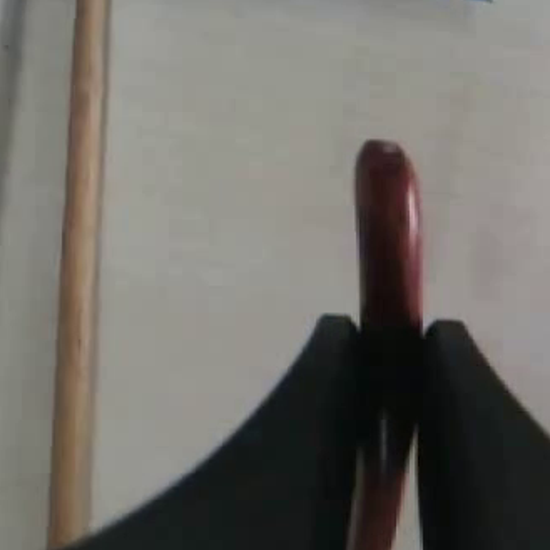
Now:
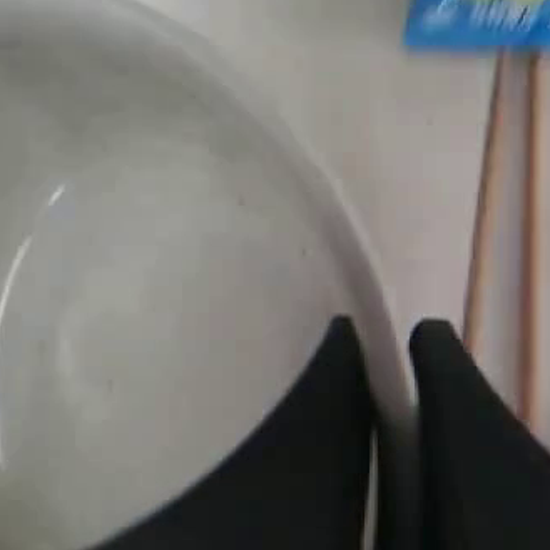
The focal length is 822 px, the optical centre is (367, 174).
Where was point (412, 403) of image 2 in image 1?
on the gripper
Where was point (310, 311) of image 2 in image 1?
out of view
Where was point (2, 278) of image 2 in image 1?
out of view
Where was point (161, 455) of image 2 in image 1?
out of view
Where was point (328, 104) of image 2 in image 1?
out of view
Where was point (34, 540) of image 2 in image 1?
out of view
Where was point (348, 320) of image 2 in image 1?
on the gripper
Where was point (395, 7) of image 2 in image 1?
out of view
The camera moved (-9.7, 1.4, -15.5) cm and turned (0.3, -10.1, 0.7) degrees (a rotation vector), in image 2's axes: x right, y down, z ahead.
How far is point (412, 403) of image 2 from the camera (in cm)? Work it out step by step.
Match in image 1: it moves with the camera, so can't triangulate
Depth by eye ≈ 9.5 cm
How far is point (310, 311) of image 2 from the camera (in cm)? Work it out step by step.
Match in image 1: out of view, so can't triangulate
Depth by eye ≈ 15.6 cm
